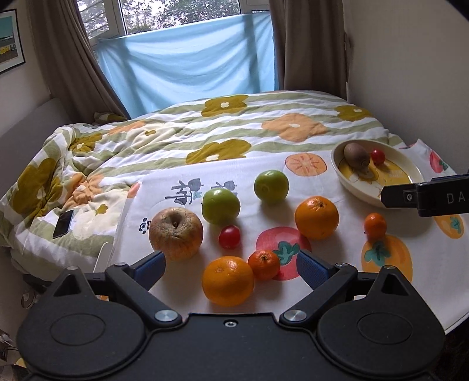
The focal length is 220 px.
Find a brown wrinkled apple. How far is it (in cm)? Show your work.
Pixel: (176, 233)
Opposite edges: (148, 234), (203, 234)
Apparent size = 203 - 148 = 55 px
Actual size ≈ 6.8 cm
Depth = focal length × actual size / apparent size = 220 × 6.8 / 55 = 27.2 cm
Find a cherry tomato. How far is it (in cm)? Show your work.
Pixel: (229, 236)
Opposite edges: (229, 225), (229, 249)
Apparent size = 249 - 225 = 24 px
Actual size ≈ 3.3 cm
Depth = focal length × actual size / apparent size = 220 × 3.3 / 24 = 30.2 cm
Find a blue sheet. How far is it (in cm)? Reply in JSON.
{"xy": [188, 61], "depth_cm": 131.2}
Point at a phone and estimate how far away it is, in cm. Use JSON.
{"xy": [63, 223], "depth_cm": 64.0}
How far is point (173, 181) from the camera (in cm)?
41.9
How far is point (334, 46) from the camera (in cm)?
109.7
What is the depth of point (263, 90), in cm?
151.6
